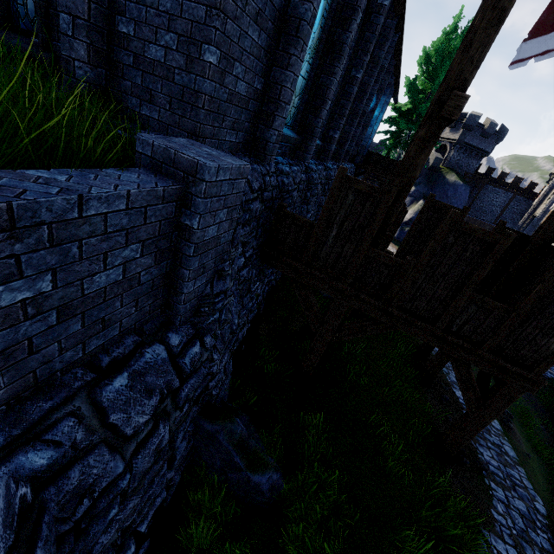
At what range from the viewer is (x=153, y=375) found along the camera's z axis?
11.0ft

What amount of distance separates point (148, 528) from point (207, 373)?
2295 millimetres

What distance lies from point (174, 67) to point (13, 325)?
388cm

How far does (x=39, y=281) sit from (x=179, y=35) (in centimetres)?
376

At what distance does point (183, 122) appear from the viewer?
4184 mm

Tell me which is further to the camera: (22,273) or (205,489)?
(205,489)

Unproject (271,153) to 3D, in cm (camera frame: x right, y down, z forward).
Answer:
(-12, -257, 577)

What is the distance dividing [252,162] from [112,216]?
12.2ft

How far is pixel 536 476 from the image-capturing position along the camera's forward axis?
8.70 metres

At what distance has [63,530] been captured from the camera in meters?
2.38

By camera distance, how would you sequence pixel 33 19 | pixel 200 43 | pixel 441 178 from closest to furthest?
pixel 200 43
pixel 33 19
pixel 441 178

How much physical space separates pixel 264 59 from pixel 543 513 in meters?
11.9

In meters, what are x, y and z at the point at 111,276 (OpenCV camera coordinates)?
(-1.60, 0.00, 2.67)

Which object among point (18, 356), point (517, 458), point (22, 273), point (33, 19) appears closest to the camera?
point (22, 273)

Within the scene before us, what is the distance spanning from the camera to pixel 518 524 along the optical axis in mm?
6180

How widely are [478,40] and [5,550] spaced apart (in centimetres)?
749

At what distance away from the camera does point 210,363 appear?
4645 mm

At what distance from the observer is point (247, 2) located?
3.85m

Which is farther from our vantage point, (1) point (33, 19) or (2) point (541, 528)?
(2) point (541, 528)

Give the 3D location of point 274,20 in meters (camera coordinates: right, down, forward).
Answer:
(-0.04, -4.25, 4.59)

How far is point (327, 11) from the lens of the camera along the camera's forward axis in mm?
6332

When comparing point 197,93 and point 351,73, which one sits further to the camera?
point 351,73

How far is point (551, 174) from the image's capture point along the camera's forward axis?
3788cm
